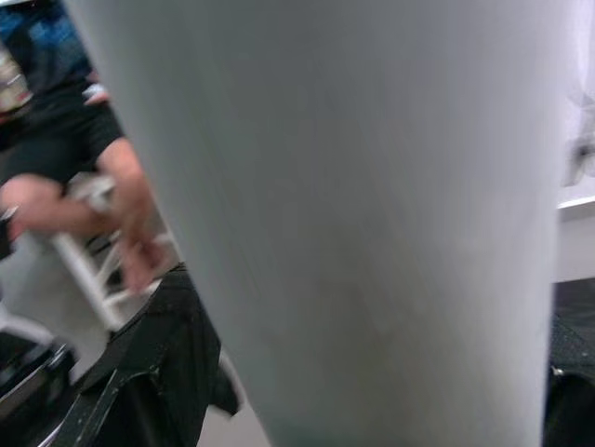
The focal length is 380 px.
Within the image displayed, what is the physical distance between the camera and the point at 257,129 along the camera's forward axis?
0.043m

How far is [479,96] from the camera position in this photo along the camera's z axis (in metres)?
0.042

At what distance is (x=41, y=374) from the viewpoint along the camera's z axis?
0.162 meters

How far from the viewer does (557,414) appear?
0.197 ft

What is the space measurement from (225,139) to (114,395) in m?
0.043

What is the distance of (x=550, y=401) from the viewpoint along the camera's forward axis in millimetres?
60

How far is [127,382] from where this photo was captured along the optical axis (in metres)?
0.059

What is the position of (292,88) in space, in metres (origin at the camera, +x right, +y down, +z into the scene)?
(-0.001, -0.014, 0.040)

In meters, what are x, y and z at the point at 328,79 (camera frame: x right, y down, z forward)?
(0.003, -0.015, 0.040)

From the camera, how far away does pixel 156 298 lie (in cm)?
7.4

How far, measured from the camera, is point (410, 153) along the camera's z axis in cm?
4.3

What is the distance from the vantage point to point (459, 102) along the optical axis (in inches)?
1.64

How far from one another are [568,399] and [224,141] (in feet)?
0.209

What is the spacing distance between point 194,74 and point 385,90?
0.83 inches

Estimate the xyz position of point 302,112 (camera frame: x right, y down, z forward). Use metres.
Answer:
(0.000, -0.012, 0.041)
